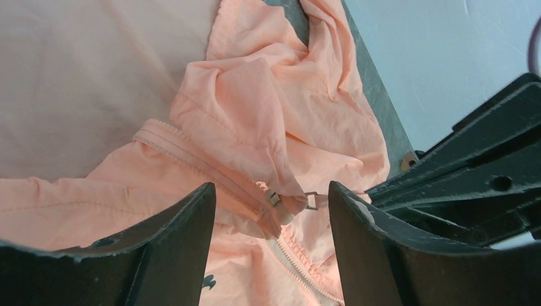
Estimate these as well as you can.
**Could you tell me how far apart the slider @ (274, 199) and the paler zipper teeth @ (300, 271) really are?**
I'd say 182 mm.

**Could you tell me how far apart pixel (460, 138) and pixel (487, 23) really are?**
I'd say 454 mm.

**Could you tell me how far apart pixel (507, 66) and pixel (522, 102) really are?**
I'd say 461 mm.

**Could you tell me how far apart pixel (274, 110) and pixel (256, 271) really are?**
I'd say 168 mm.

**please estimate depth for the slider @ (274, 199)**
I'd say 163 mm.

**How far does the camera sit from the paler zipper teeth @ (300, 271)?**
That's 309 mm.

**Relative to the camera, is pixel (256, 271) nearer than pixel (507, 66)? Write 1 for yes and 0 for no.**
1

